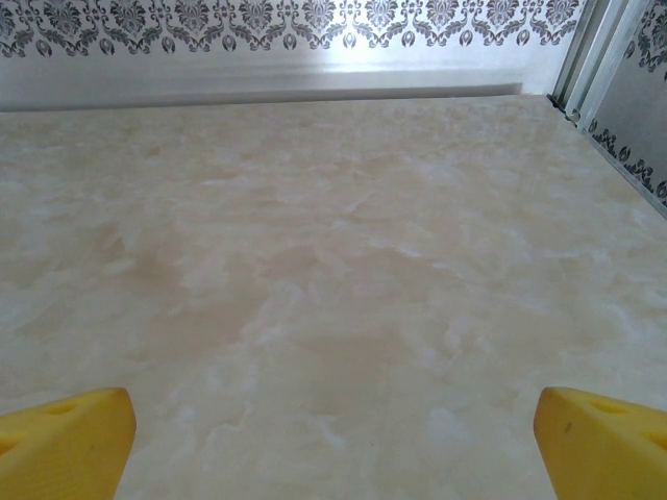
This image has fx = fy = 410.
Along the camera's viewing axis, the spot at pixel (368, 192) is 299 mm out.
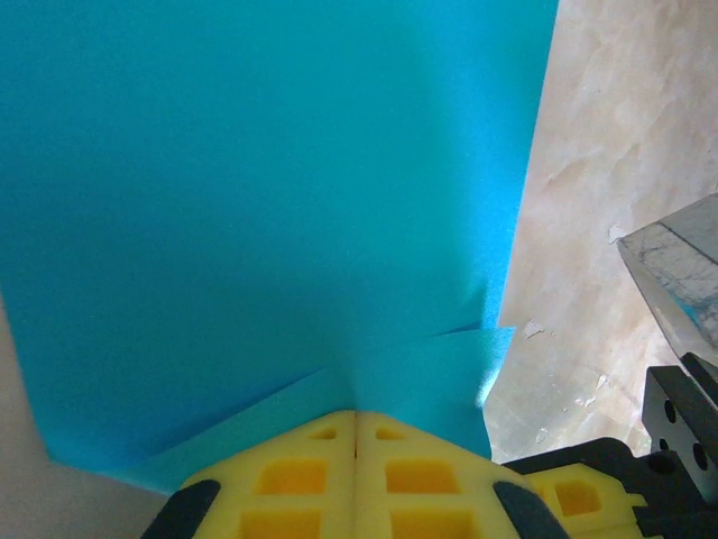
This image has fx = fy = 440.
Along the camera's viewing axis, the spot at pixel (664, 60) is 142 mm out.
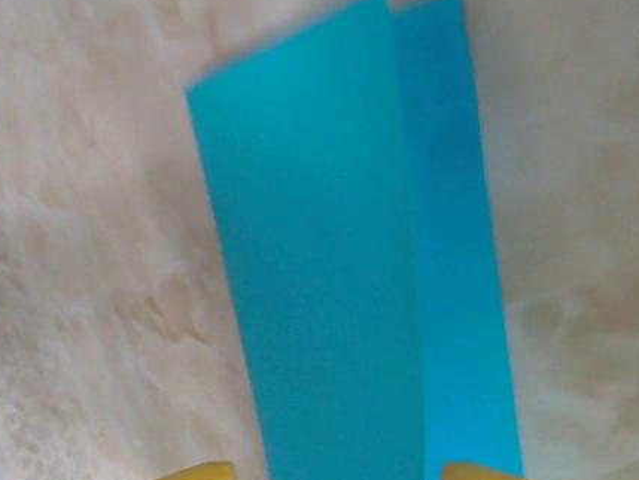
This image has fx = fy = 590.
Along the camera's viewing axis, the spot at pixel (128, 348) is 273 mm out.
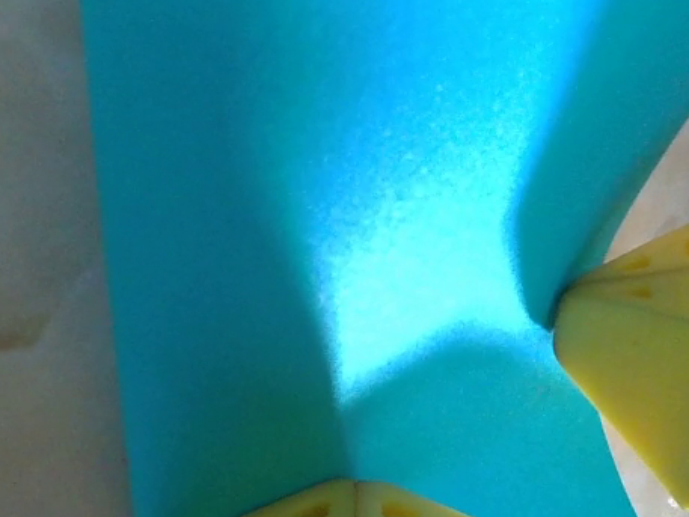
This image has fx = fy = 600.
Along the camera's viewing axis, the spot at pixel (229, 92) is 65 mm out.
